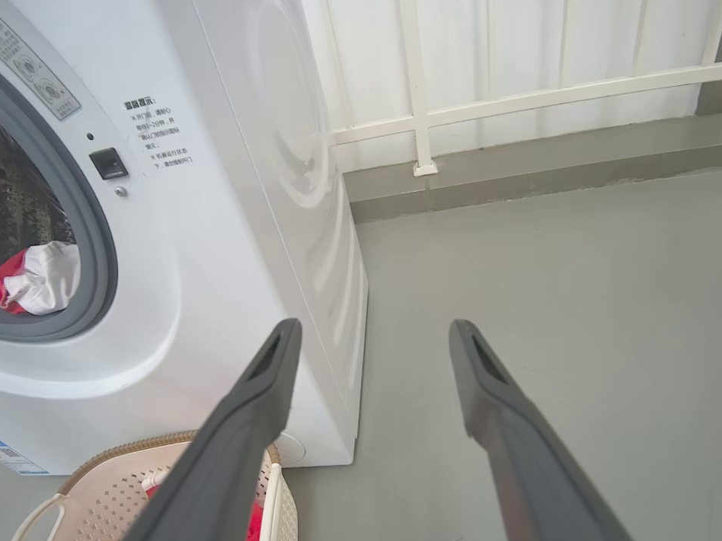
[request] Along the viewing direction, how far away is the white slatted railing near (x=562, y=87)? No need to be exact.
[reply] 1156 millimeters.
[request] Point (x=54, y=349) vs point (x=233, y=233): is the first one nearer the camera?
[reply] No.
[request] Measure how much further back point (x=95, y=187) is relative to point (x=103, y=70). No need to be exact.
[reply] 70 millimeters.
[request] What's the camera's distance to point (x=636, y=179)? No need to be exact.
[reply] 1039 millimeters.
